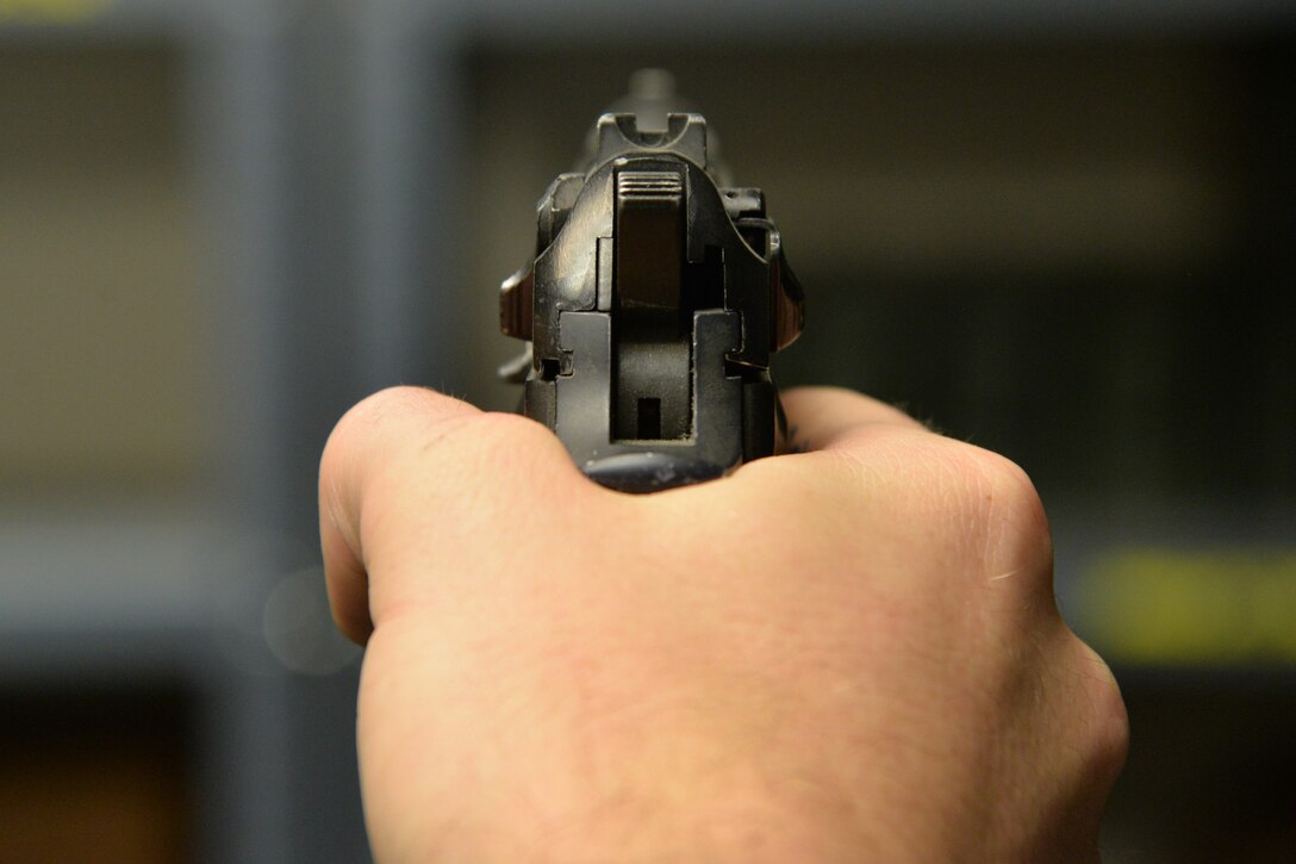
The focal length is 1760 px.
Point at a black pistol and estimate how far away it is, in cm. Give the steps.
Location: (652, 304)
Edges: (645, 70), (660, 486)
Size in pixels = sqrt((660 - 645)^2 + (486 - 70)^2) = 416 px
Real size ≈ 5.4 cm
Distance = focal length * real size / size in pixels = 1760 * 5.4 / 416 = 22.8 cm
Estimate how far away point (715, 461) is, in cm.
22.1
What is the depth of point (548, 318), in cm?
23.1
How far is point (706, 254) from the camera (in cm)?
23.0
